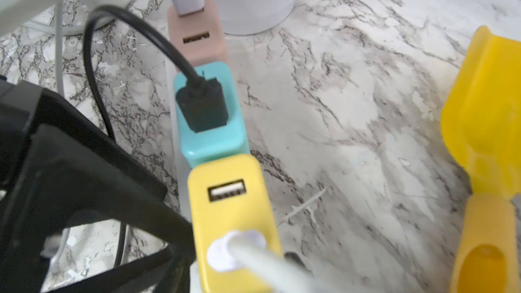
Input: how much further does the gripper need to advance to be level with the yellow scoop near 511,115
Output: 7.2 cm
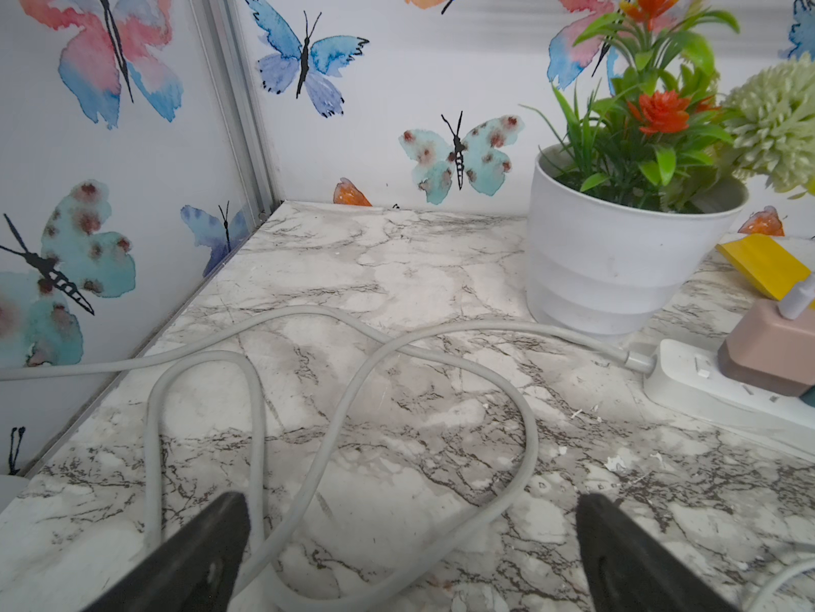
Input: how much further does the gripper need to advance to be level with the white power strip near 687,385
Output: 11.5 cm
